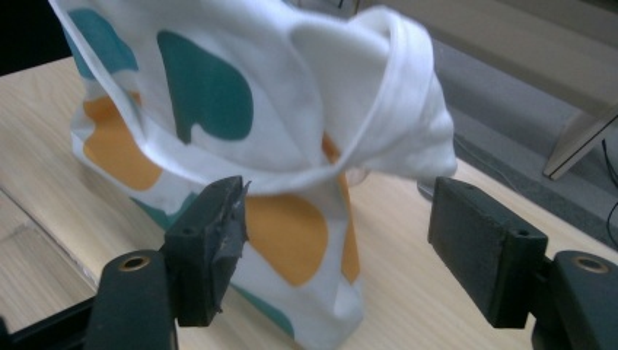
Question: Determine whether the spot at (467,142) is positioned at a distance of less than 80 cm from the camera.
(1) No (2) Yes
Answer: 1

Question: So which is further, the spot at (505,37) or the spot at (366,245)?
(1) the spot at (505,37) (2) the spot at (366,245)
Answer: 1

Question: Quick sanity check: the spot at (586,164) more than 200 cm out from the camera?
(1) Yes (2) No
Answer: 2

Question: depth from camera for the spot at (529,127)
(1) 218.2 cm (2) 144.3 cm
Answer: 2

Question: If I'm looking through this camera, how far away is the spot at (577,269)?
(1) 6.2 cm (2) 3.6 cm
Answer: 1

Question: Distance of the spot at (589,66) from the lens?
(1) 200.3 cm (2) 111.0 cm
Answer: 2

